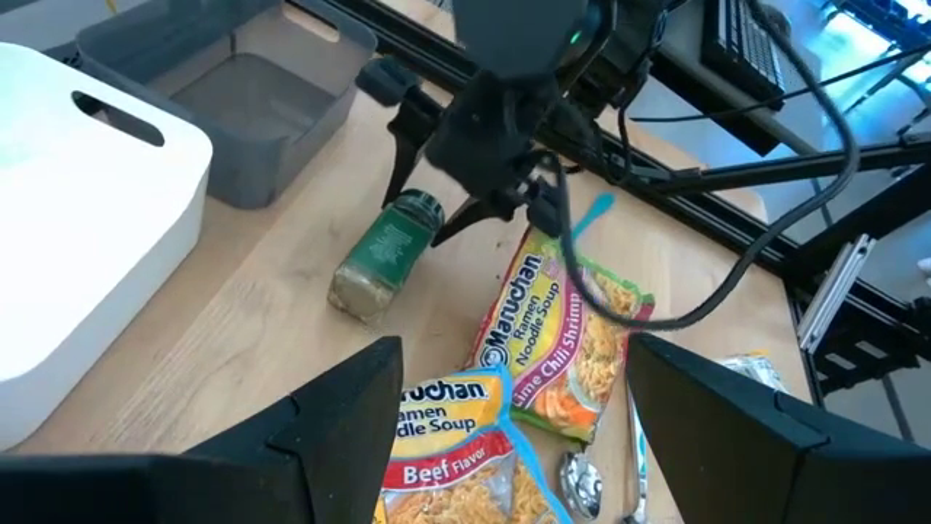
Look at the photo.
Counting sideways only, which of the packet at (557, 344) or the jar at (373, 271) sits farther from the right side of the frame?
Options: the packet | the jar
the jar
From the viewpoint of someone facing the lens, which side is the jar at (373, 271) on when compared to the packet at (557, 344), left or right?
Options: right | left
right
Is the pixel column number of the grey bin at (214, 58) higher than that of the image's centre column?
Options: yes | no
no
